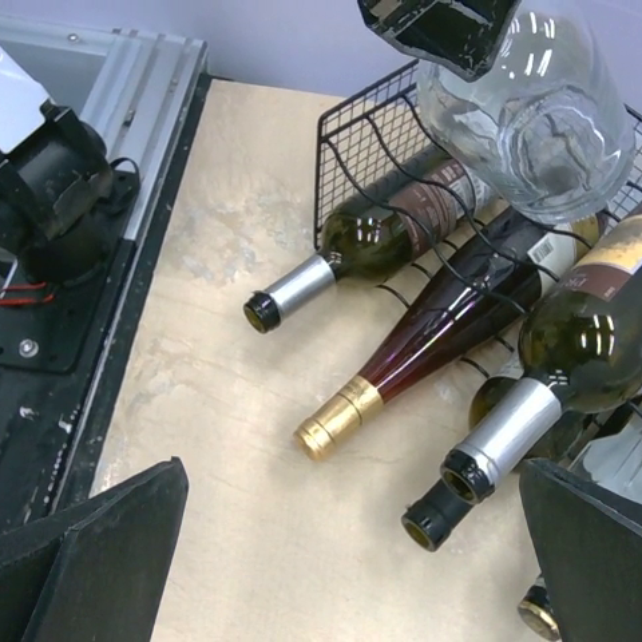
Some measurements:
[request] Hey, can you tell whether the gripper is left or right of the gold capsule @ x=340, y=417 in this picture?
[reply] right
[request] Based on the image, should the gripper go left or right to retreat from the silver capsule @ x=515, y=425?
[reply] left
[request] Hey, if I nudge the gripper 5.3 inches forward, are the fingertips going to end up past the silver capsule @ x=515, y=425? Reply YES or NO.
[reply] YES
